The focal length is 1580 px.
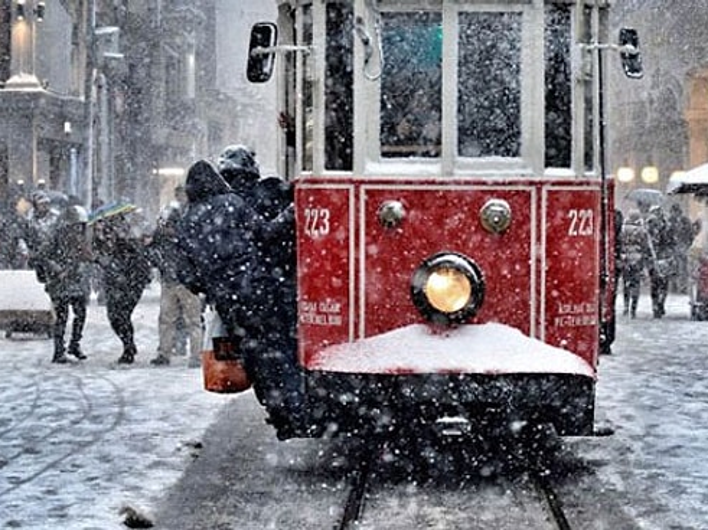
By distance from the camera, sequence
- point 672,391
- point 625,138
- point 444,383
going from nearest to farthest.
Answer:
1. point 444,383
2. point 672,391
3. point 625,138

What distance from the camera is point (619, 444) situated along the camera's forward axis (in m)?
11.3

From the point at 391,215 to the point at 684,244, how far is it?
2198cm

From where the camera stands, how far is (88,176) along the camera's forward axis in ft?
143

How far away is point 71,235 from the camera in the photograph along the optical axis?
17.5m

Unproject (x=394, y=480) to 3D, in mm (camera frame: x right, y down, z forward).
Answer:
(251, 1341, 9825)

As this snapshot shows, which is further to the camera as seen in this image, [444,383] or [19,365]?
[19,365]

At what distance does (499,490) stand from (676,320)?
16.0 meters

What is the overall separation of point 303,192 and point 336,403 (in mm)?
1287

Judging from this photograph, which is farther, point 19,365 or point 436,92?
point 19,365

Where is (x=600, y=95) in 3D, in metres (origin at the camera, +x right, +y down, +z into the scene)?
(1.55, -1.07, 9.90)

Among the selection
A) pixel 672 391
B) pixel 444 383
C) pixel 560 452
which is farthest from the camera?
pixel 672 391

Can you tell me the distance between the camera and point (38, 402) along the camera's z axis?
13826 mm

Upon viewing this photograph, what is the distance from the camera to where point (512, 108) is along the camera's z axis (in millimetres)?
9472

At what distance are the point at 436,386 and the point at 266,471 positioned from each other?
1.75 meters

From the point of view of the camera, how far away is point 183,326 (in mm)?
18317

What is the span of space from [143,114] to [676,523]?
1950 inches

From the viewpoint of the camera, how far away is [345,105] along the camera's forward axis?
376 inches

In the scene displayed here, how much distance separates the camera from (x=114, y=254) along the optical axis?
16899 millimetres

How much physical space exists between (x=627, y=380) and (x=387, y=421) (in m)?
6.45

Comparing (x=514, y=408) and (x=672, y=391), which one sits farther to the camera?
(x=672, y=391)

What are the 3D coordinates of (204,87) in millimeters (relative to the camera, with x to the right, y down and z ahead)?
(-6620, -7868, 70097)

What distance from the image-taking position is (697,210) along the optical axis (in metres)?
43.8
